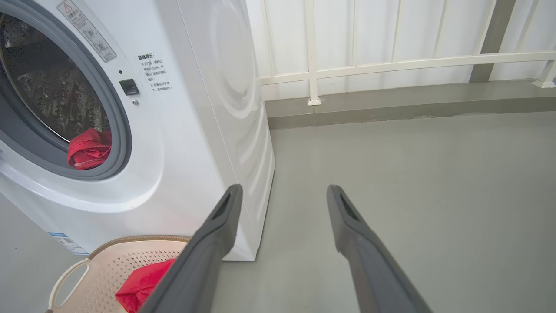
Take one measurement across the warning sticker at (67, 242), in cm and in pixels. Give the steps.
True size ~ 10.1 cm
Edges: (54, 232), (82, 254)
Size in pixels = sqrt((82 - 54)**2 + (254 - 232)**2) = 36 px
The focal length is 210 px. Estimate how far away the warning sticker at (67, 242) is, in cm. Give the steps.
Distance = focal length * true size / size in pixels = 210 * 10.1 / 36 = 58.9 cm
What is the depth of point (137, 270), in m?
0.483
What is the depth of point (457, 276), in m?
0.420
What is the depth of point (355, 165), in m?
0.753
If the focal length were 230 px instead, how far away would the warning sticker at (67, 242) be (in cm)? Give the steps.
Distance = focal length * true size / size in pixels = 230 * 10.1 / 36 = 64.5 cm
